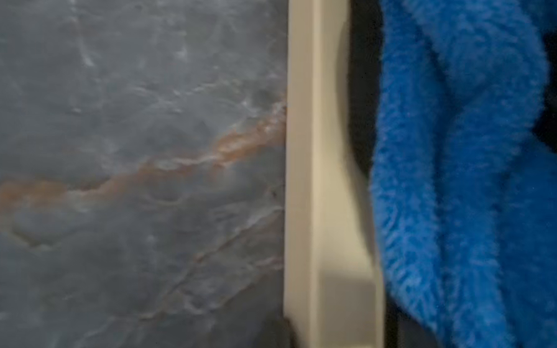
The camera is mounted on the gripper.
The picture puts the spot at pixel (54, 132) at a depth of 9 cm.
From the viewpoint of this photo, the spot at pixel (271, 26) is 10 cm away.
The spot at pixel (213, 285) lies at roughly 10 cm from the camera.
Seen from the camera, the spot at pixel (268, 178) lies at a depth of 10 cm.
